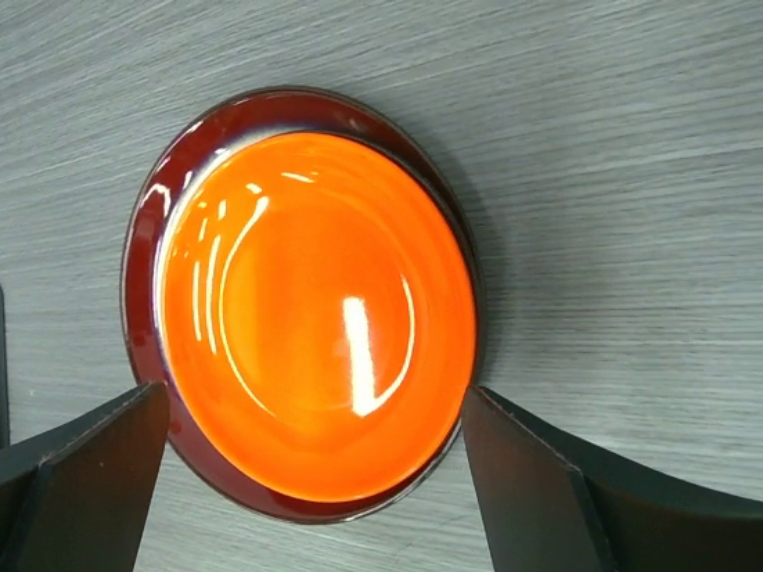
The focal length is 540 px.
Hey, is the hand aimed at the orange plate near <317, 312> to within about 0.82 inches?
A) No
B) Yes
A
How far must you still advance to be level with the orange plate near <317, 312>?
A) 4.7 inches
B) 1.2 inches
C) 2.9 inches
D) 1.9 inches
C
